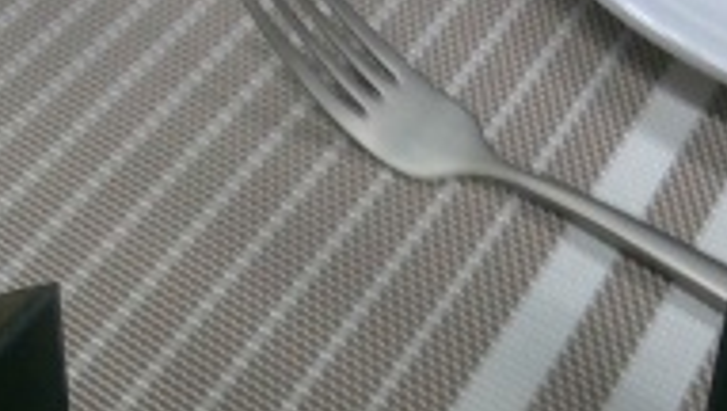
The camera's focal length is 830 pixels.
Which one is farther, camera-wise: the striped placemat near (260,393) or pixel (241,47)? pixel (241,47)
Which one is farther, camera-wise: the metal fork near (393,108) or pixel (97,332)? metal fork near (393,108)
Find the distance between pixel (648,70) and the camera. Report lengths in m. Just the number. 0.196
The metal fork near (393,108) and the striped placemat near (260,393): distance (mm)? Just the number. 70
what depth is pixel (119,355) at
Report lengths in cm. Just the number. 15.4
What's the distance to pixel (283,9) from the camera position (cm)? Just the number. 19.9
